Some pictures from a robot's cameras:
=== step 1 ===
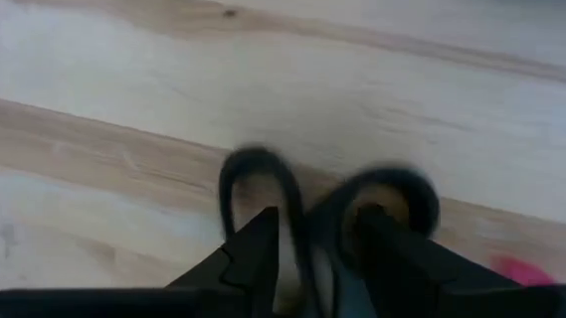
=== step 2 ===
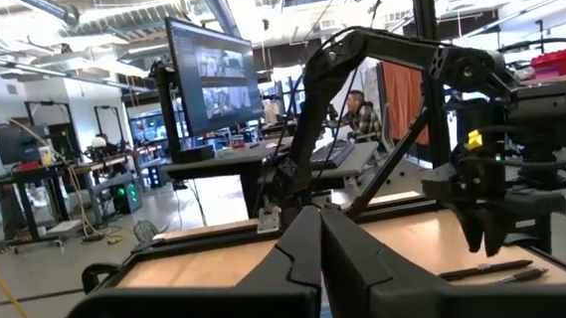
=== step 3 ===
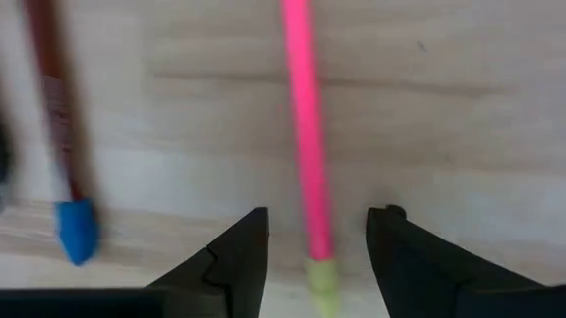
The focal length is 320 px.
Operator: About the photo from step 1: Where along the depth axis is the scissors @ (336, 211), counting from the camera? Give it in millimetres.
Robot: 107 mm
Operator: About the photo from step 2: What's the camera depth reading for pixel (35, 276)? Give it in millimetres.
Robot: 3030 mm
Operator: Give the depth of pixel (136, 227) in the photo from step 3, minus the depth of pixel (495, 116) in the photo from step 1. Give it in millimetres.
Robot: 27 mm
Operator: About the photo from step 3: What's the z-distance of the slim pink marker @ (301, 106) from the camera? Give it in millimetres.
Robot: 107 mm
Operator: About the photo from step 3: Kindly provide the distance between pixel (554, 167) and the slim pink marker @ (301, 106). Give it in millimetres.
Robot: 84 mm
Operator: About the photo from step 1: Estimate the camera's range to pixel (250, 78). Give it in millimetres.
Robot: 112 mm
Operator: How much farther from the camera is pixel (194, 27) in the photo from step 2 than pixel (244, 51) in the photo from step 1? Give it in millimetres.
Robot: 1154 mm
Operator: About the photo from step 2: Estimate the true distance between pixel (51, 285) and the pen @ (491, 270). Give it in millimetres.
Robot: 3385 mm
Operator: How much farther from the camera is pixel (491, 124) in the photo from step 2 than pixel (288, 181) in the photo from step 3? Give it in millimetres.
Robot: 283 mm
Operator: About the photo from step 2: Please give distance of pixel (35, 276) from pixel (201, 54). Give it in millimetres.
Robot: 3077 mm
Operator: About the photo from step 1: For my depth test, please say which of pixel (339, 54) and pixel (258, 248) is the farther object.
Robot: pixel (339, 54)
